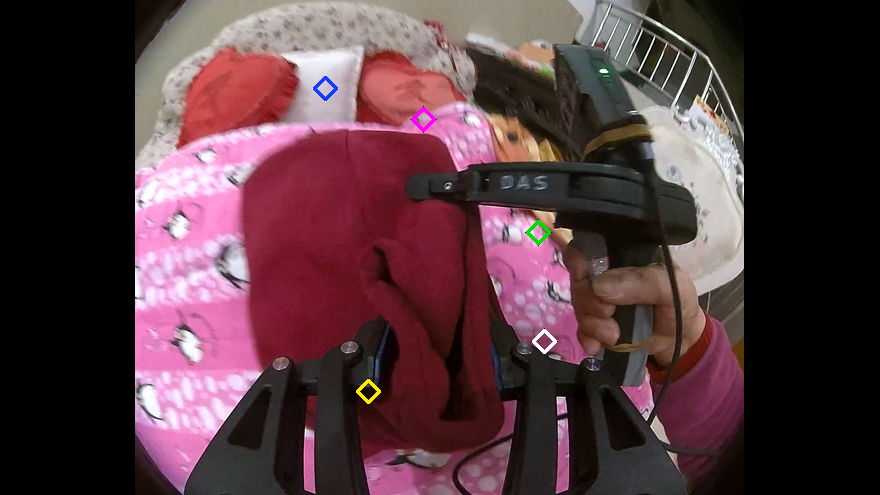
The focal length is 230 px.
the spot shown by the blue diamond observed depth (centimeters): 49.0
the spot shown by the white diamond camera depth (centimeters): 24.9
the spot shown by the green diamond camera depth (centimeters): 39.1
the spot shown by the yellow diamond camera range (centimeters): 6.3
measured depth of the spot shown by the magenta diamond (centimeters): 48.2
